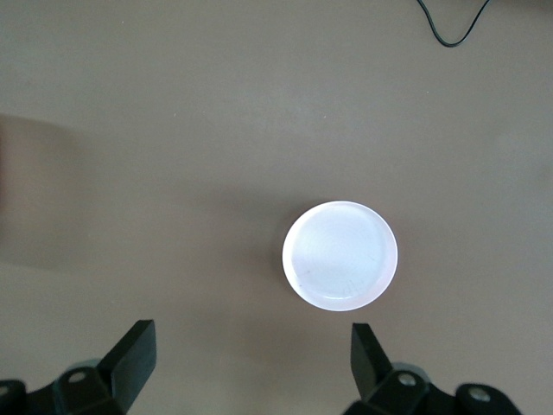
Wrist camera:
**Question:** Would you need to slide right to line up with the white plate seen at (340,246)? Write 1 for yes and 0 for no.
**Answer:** 1

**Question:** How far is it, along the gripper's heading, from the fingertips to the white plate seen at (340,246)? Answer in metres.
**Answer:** The approach-axis offset between the TCP and the white plate seen at (340,246) is 0.385 metres.

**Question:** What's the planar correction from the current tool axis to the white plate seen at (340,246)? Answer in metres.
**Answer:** The alignment correction needed for the white plate seen at (340,246) in the tool frame is 0.117 metres to the right and 0.048 metres down.

